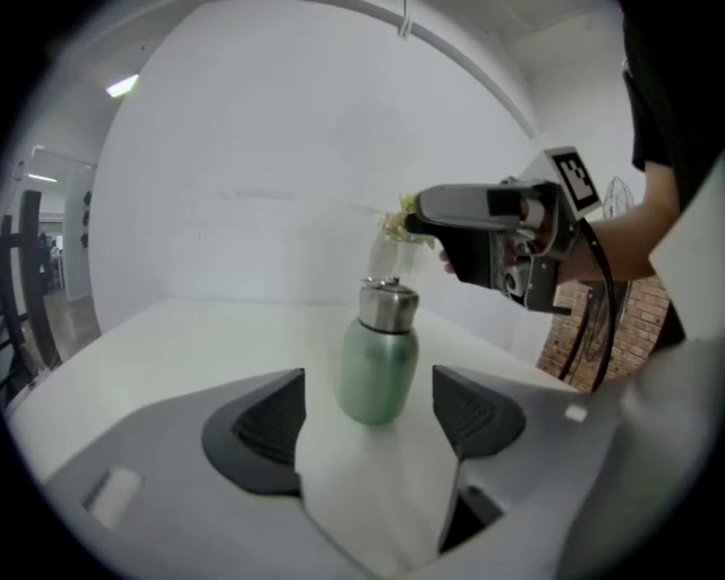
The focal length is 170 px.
Does the point at x=233, y=188 lie beyond 78cm of the camera? no
Does the point at x=475, y=310 lie beyond 100cm of the camera? no
Does the point at x=433, y=429 lie beyond 10cm of the camera? yes
Does the point at x=519, y=335 lie beyond 70cm of the camera? no
Does the point at x=462, y=322 lie beyond 30cm of the camera? yes
Does the point at x=249, y=151 lie beyond 80cm of the camera? no
